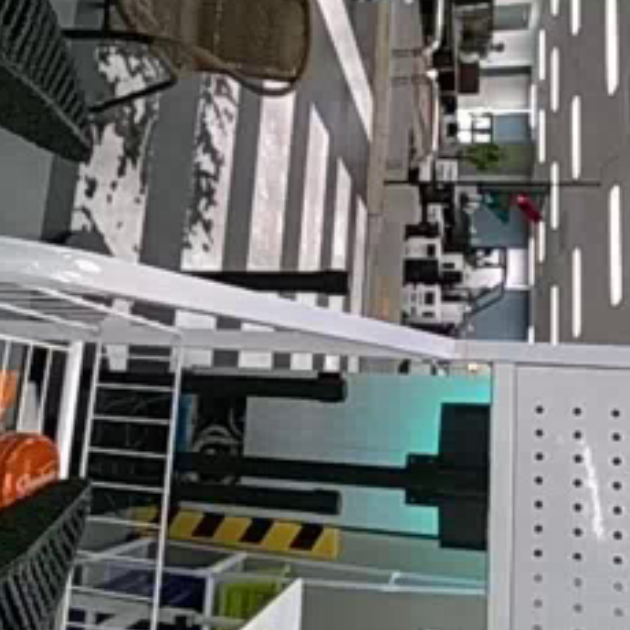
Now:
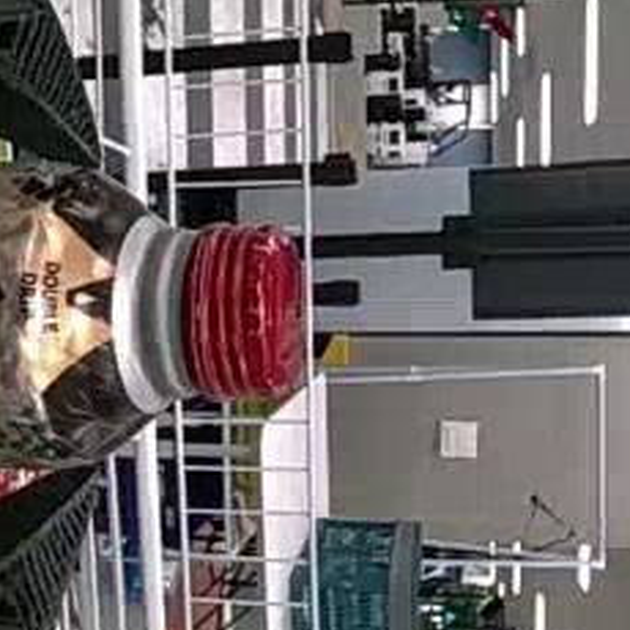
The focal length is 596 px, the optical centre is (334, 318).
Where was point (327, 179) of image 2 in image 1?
[318, 395]
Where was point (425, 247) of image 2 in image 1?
[392, 481]
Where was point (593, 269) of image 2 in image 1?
hidden
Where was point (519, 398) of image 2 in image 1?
hidden
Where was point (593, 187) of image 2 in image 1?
hidden
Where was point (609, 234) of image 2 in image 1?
hidden
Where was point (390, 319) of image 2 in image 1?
[382, 516]
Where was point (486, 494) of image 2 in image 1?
out of view
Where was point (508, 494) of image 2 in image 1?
out of view
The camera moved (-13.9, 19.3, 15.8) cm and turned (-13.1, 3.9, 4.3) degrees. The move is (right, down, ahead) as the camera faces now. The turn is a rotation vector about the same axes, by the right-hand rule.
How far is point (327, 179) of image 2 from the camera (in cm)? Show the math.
In image 1: (318, 395)
Lens distortion: small
Without the rotation = (318, 395) rotated by (13.1, -3.9, -4.3) degrees = (278, 261)
Parallax in y = 261 - 179 = 82 px
Pixels from centre = 261 - 318 = -57 px
Depth = (focal length * move down - pixels from centre * move ahead) / parallax = (596 * 19.3 - (-57) * 15.8) / 82 = (11502.8 - (-900.6)) / 82 = 12403.4 / 82 = 151.3 cm
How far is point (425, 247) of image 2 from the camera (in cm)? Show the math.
In image 1: (392, 481)
Lens distortion: small
Without the rotation = (392, 481) rotated by (13.1, -3.9, -4.3) degrees = (356, 337)
Parallax in y = 337 - 247 = 90 px
Pixels from centre = 337 - 318 = 19 px
Depth = (focal length * move down - pixels from centre * move ahead) / parallax = (596 * 19.3 - 19 * 15.8) / 90 = (11502.8 - 300.2) / 90 = 11202.6 / 90 = 124.5 cm
